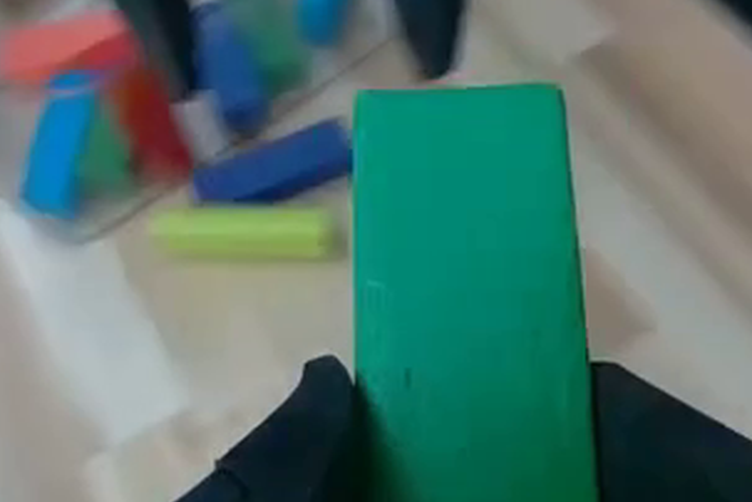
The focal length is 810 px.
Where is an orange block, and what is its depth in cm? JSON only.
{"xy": [31, 58], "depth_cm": 40.4}
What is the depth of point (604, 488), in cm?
9.4
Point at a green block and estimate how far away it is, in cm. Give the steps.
Position in the image: (472, 366)
Edges: (356, 319), (582, 312)
Size in pixels = sqrt((582 - 356)^2 + (319 - 312)^2) = 226 px
Actual size ≈ 2.8 cm
Distance = focal length * actual size / size in pixels = 810 * 2.8 / 226 = 10.0 cm
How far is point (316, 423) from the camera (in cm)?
8.5
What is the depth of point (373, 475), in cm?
9.6
